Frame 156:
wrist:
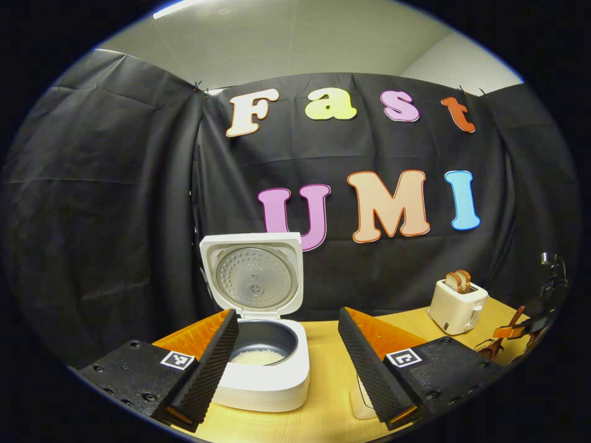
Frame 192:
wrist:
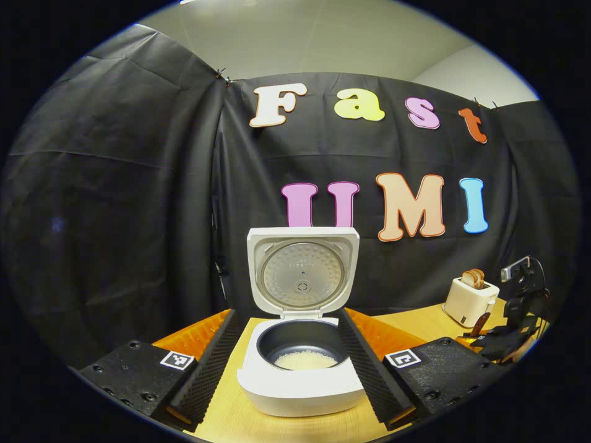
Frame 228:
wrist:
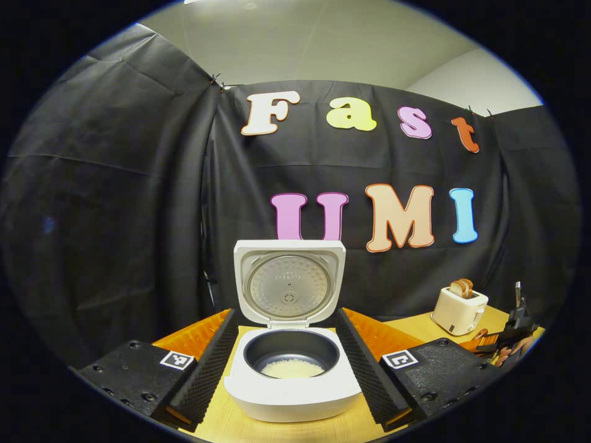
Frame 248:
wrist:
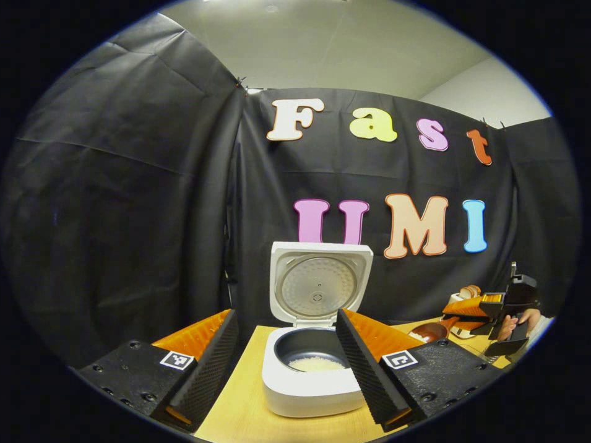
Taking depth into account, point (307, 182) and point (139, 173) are 65.5 cm apart.
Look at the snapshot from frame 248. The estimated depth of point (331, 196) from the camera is 83.0 cm.
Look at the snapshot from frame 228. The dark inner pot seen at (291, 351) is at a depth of 39.7 cm.
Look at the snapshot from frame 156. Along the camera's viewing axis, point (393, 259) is 73.1 cm out.
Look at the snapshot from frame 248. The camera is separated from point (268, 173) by 86.3 cm.
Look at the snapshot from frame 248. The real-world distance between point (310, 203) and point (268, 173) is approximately 24.2 cm.
